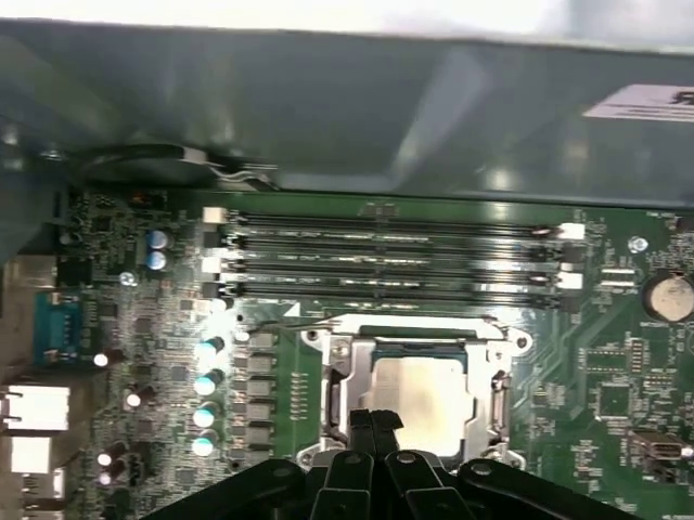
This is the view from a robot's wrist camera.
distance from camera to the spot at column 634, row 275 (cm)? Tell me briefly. 19 cm, roughly.
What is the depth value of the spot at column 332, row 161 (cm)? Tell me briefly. The depth is 15 cm.
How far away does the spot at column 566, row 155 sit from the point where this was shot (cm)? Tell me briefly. The spot at column 566, row 155 sits about 12 cm away.
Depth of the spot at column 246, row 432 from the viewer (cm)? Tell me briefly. Estimated at 19 cm.
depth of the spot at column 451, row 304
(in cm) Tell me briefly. Estimated at 19 cm.
